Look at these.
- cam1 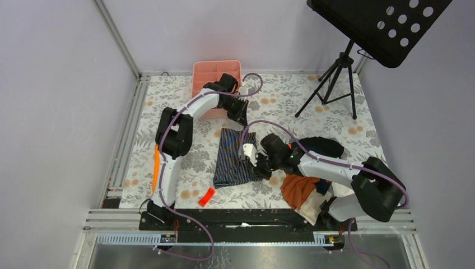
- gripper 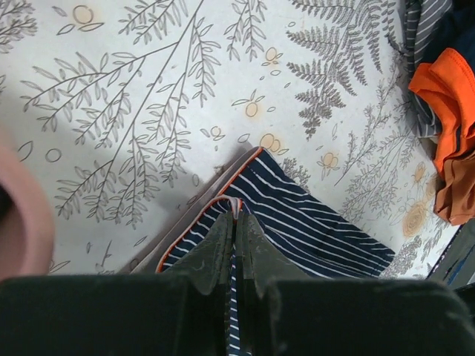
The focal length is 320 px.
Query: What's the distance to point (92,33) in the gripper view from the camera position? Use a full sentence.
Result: The range from the camera to point (92,33) in the gripper view is 13.9 cm.
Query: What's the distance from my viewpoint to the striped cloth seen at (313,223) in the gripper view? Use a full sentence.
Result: The distance between the lens and the striped cloth seen at (313,223) in the gripper view is 24.4 cm.
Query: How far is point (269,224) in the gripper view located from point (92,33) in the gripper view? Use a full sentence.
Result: From point (269,224) in the gripper view to point (92,33) in the gripper view it is 15.1 cm.
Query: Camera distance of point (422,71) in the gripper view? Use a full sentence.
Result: By my estimate, point (422,71) in the gripper view is 23.9 cm from the camera.
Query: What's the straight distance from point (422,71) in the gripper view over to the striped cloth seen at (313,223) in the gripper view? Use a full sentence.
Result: The striped cloth seen at (313,223) in the gripper view lies at a distance from point (422,71) in the gripper view of about 14.2 cm.
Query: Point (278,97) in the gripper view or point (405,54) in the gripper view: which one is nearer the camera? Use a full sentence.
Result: From the camera's viewpoint, the closer of point (278,97) in the gripper view and point (405,54) in the gripper view is point (278,97) in the gripper view.
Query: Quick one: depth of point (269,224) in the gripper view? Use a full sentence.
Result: The estimated depth of point (269,224) in the gripper view from the camera is 22.0 cm.
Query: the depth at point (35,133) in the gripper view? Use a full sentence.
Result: Point (35,133) in the gripper view has a depth from the camera of 13.9 cm.
